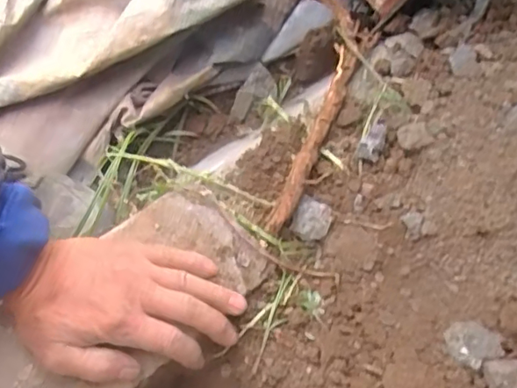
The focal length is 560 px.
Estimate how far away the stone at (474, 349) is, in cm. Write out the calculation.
Opposite edges: (445, 346), (502, 346)
Real size ≈ 4.2 cm
Size in pixels = 502 − 445 = 57 px
Depth = focal length × real size / size in pixels = 560 × 4.2 / 57 = 41.3 cm
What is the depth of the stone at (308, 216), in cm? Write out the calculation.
Opposite edges: (320, 202), (302, 241)
Real size ≈ 3.7 cm
Size in pixels = √((320 − 302)² + (241 − 202)²) = 43 px
Depth = focal length × real size / size in pixels = 560 × 3.7 / 43 = 48.2 cm
